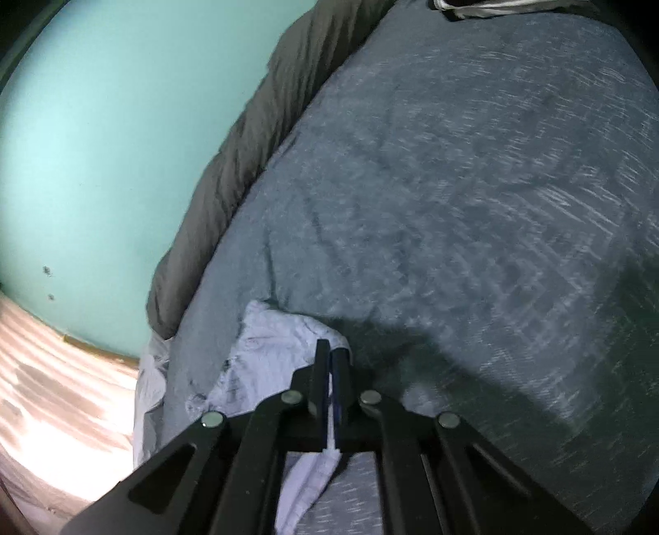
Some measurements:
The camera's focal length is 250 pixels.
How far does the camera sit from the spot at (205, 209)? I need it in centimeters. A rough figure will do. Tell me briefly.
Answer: I'd estimate 78 cm.
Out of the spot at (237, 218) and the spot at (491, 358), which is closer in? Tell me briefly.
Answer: the spot at (491, 358)
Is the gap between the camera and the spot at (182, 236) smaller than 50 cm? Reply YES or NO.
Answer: NO.
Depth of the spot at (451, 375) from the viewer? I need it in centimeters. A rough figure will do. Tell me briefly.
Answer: Somewhere near 11 cm.
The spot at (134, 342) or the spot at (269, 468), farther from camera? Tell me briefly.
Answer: The spot at (134, 342) is the farther one.
